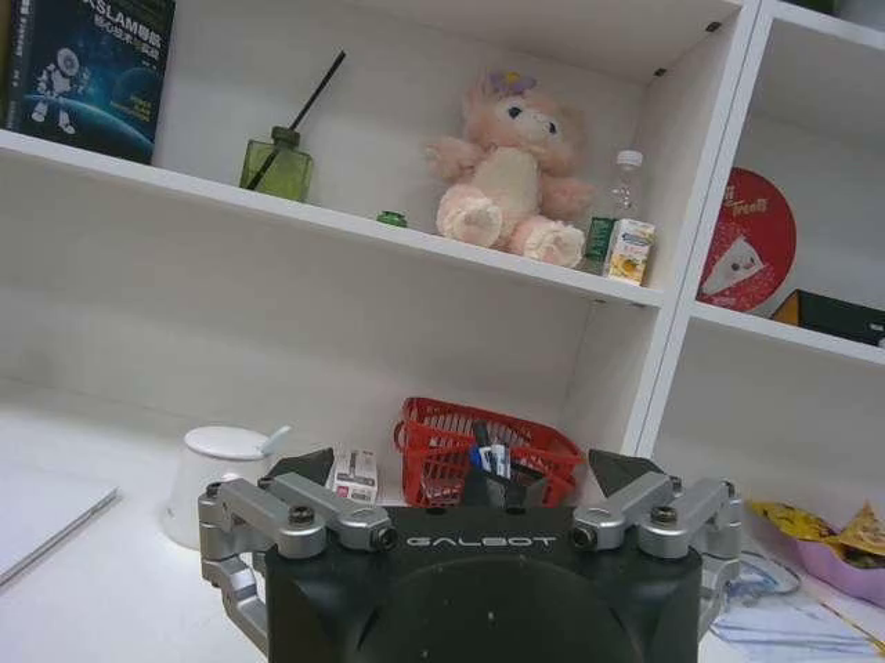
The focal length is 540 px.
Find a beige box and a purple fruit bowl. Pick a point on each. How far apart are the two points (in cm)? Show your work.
Beige box: pixel (634, 235), depth ≈ 63.4 cm
Purple fruit bowl: pixel (862, 583), depth ≈ 72.5 cm
Gap across the image ≈ 56.8 cm
Depth gap = 72.5 − 63.4 = 9.1 cm
Total distance = √(gap across the image² + depth gap²) = √(56.8² + 9.1²) = 57.5 cm
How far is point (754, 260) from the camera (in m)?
0.77
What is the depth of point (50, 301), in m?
0.79
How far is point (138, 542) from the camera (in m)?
0.47
